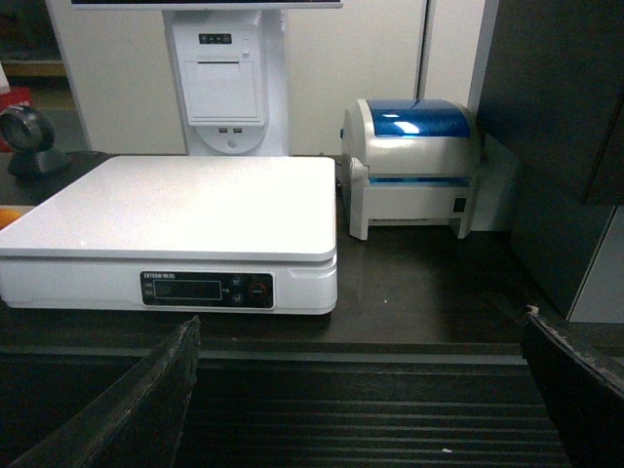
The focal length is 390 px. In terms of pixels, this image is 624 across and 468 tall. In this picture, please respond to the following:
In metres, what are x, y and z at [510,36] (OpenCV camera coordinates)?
(0.211, -0.228, 0.429)

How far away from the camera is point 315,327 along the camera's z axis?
41.1cm

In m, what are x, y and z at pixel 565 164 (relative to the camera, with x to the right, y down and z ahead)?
(0.203, -0.065, 0.321)

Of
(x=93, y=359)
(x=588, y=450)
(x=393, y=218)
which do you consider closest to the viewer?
(x=588, y=450)

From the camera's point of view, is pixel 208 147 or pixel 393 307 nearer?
pixel 393 307

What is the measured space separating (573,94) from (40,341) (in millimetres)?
539

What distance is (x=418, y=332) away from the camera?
0.406 metres

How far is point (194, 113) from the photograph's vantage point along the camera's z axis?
620 mm

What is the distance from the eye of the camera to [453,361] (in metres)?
0.405

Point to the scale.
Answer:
(175, 214)

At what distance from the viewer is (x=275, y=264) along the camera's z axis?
37.9 centimetres

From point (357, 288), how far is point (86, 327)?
297 millimetres

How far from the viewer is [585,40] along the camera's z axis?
296 mm

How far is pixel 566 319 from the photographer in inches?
16.55

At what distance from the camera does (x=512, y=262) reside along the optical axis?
52.1cm

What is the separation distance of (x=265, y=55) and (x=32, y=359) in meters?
0.499

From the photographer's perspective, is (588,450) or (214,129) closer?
(588,450)

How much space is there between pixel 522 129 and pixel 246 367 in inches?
14.90
